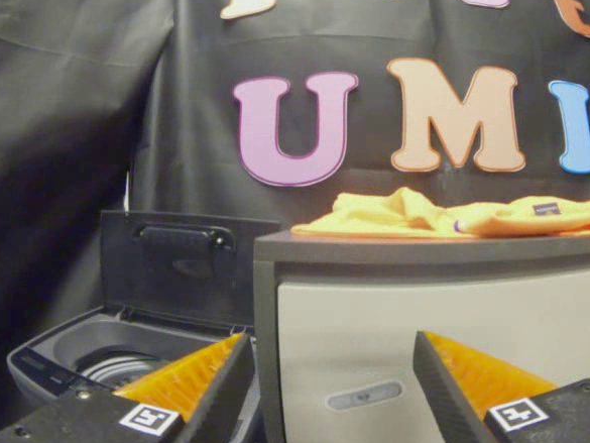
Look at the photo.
<question>Point to a cabinet, then give the depth in millimetres.</question>
<answer>(x=388, y=344), 195 mm</answer>
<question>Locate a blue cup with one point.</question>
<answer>no blue cup in view</answer>
